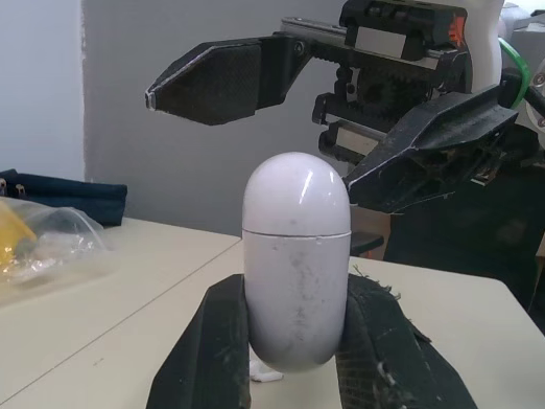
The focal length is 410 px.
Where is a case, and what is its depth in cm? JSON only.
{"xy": [293, 263], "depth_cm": 7.5}
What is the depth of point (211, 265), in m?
0.560
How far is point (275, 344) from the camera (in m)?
0.078
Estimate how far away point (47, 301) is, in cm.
40.6
